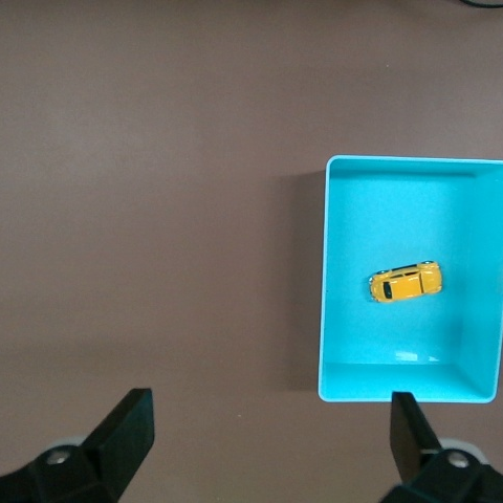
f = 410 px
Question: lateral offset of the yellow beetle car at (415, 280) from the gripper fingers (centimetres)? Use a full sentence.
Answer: The lateral move that lines the hand up with the yellow beetle car at (415, 280) is 17.5 cm to the right.

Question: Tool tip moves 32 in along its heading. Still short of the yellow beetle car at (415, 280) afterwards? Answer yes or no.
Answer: no

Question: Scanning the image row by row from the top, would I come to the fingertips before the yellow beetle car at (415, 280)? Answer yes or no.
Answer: No.

